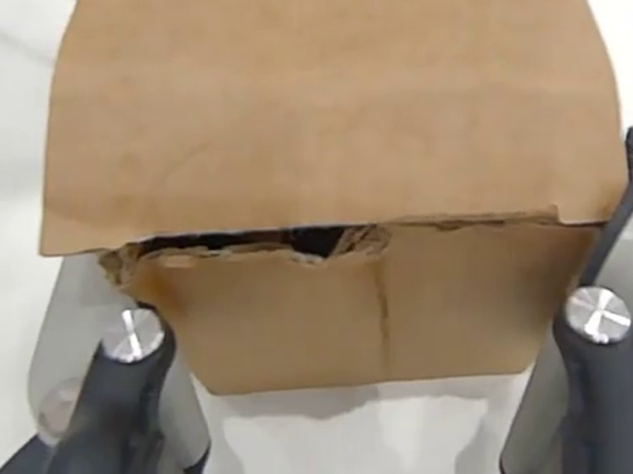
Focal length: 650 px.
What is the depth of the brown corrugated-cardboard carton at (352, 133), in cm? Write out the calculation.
Actual size ≈ 8.1 cm
Edge pixels: (46, 151), (620, 118)
Size in the image = √((620 − 46)² + (151 − 118)²) = 575 px
Distance = focal length × actual size ÷ size in the image = 650 × 8.1 ÷ 575 = 9.2 cm
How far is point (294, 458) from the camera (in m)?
0.154
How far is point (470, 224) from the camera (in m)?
0.092
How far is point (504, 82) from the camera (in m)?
0.095
